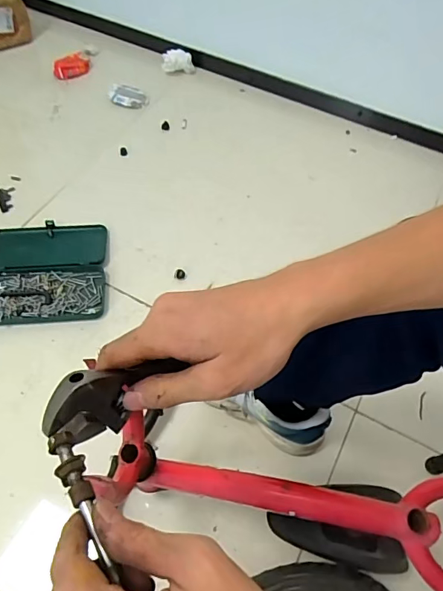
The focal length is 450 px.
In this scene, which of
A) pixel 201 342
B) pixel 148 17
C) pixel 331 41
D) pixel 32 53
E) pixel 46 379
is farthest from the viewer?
pixel 148 17

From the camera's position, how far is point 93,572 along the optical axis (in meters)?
0.188

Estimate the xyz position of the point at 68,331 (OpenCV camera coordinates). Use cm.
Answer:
(-29.1, 6.8, 84.5)

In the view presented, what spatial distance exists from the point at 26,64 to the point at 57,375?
2.894ft

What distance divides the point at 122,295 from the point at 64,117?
0.565 m

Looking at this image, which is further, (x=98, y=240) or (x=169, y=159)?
(x=169, y=159)

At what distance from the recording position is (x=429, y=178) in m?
1.175

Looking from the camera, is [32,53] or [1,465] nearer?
[1,465]

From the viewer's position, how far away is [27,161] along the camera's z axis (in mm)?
1062

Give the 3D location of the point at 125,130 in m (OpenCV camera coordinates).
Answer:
(-0.244, -0.419, 1.136)

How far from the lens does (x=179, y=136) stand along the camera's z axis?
1152mm

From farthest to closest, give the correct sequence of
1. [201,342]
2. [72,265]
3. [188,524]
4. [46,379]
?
1. [72,265]
2. [46,379]
3. [188,524]
4. [201,342]

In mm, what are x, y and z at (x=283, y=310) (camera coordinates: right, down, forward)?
(36, 9, 265)

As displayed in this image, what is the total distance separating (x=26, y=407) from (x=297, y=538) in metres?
0.485

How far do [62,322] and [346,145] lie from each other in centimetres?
86.4

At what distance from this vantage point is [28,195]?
3.354 ft

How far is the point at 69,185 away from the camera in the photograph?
1042mm

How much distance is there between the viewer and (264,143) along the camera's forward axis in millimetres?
1156

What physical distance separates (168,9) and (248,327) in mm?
1330

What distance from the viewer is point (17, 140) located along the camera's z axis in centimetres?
109.8

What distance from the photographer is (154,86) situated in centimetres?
124.1

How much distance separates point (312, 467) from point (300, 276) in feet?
1.904

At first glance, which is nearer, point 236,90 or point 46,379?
point 46,379
